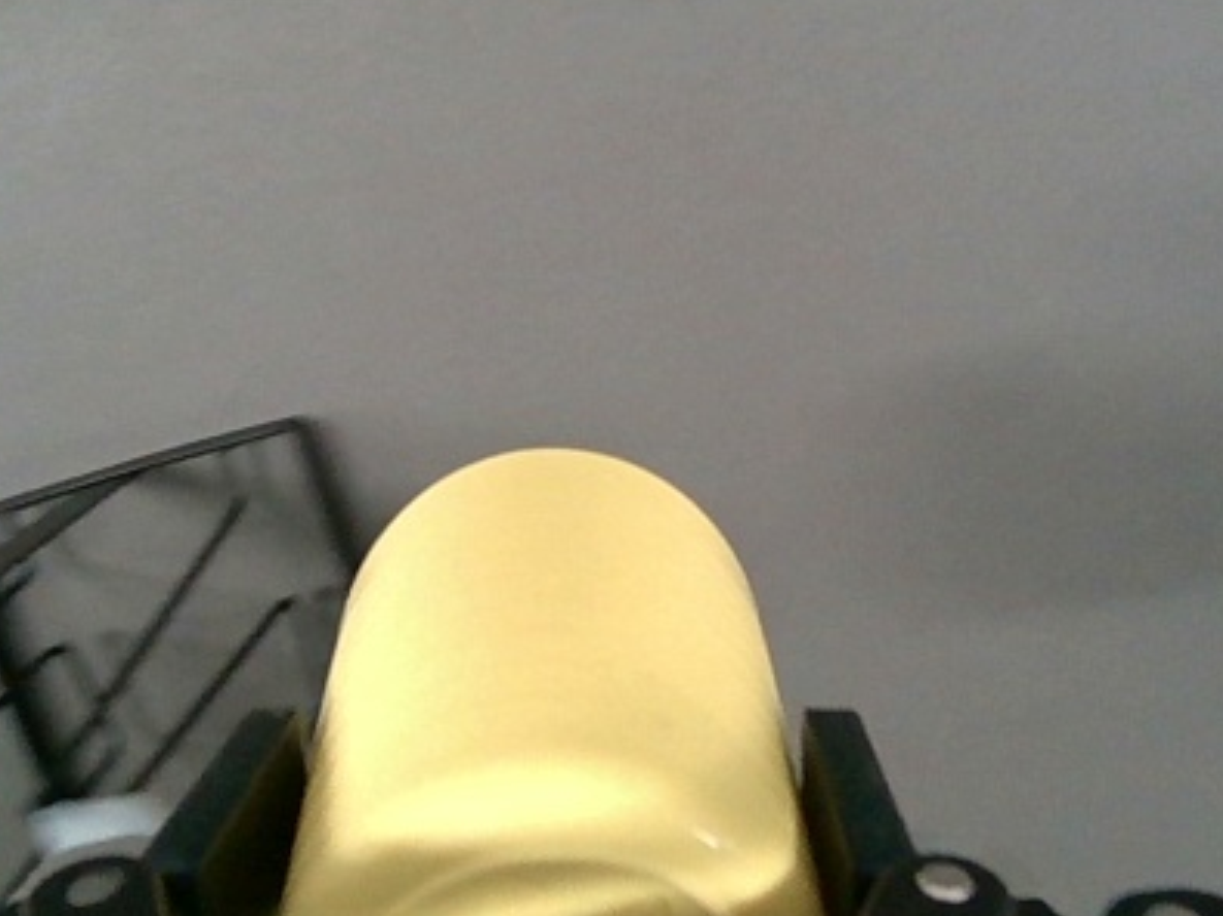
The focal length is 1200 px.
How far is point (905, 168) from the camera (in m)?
0.358
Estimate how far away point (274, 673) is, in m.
0.410
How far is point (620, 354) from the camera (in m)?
0.378
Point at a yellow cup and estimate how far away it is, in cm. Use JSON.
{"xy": [552, 892], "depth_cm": 11.5}
